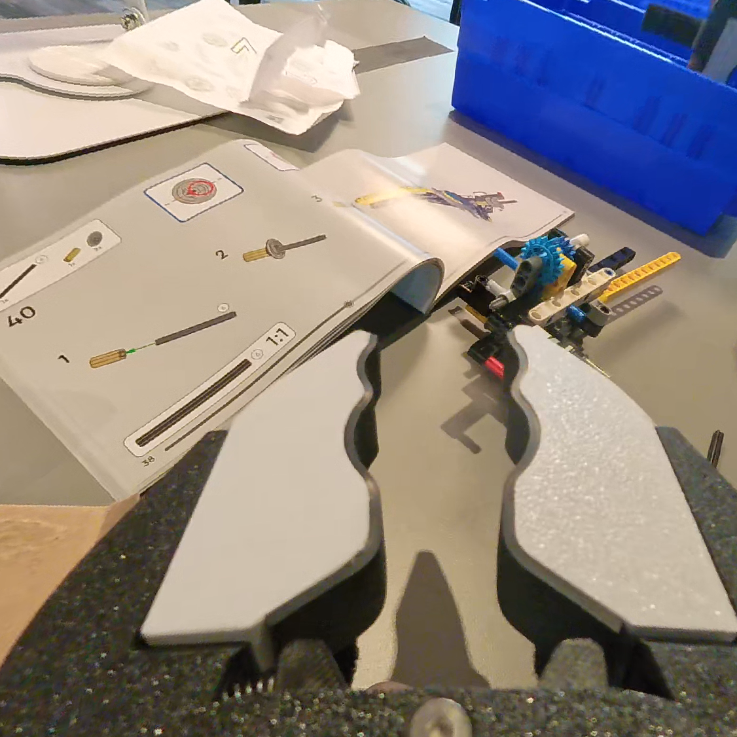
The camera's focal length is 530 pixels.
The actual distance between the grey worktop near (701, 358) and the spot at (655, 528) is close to 10 in.
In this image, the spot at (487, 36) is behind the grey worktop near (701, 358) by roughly 6 in.
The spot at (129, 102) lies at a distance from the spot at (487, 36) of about 11 in.
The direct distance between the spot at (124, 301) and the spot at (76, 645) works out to 7 in.
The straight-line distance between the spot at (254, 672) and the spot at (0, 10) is 142 in.
